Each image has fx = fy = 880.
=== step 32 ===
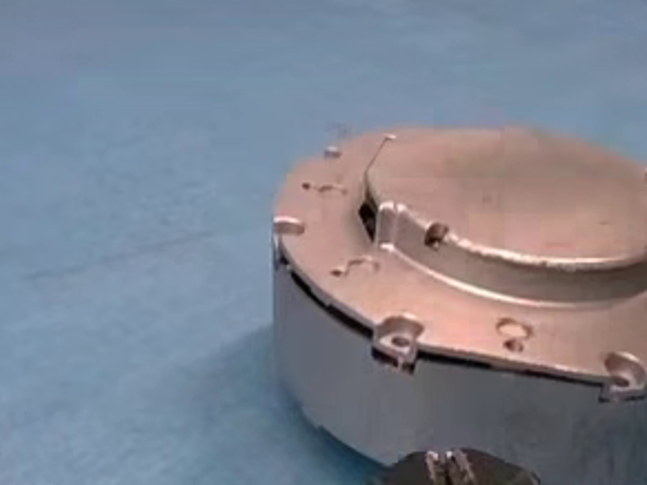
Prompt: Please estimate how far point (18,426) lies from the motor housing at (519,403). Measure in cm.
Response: 9.6 centimeters

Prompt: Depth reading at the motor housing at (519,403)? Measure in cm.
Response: 13.6 centimeters

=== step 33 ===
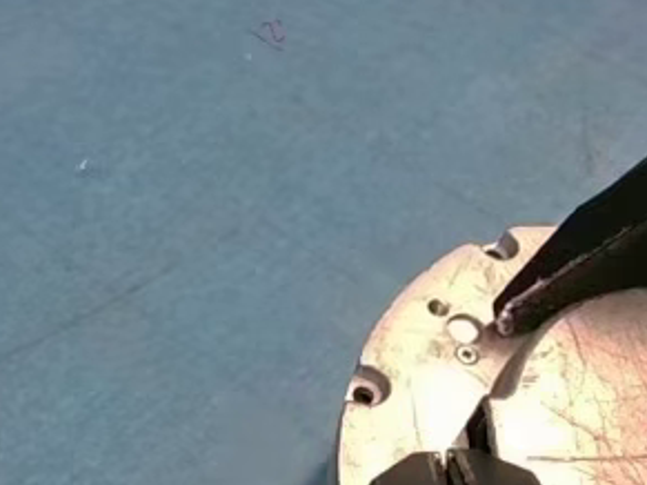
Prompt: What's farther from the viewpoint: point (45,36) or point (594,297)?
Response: Point (45,36)

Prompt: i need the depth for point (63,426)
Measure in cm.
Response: 14.8 centimeters

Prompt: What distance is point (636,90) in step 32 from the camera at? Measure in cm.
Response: 35.5 centimeters

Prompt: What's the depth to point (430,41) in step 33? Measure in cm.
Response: 23.1 centimeters

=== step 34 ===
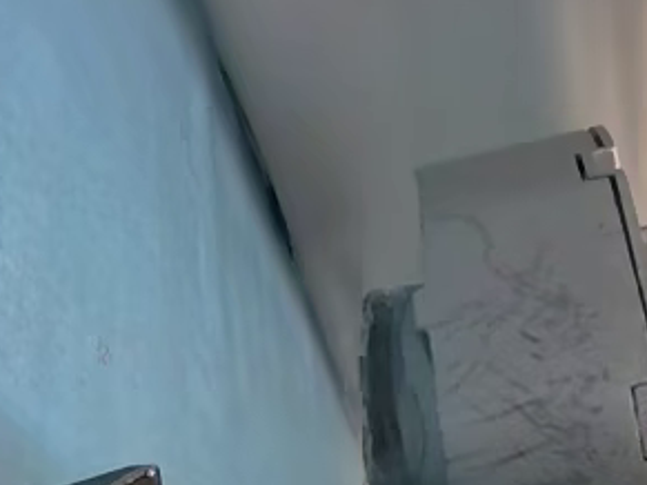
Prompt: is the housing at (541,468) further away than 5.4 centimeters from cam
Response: Yes

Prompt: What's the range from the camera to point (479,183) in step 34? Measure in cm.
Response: 12.2 centimeters

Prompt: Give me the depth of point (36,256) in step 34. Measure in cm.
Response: 22.8 centimeters

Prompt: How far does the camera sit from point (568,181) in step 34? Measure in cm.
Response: 11.7 centimeters

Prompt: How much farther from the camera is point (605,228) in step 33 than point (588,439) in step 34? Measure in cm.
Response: 2.4 centimeters

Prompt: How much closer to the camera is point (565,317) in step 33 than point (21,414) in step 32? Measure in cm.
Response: 5.2 centimeters

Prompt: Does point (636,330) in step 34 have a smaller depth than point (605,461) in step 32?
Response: Yes

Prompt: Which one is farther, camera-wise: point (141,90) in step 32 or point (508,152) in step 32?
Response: Point (141,90) in step 32

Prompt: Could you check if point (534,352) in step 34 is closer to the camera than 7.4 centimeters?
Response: No

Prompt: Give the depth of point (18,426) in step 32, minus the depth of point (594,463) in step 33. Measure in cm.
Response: 6.8 centimeters

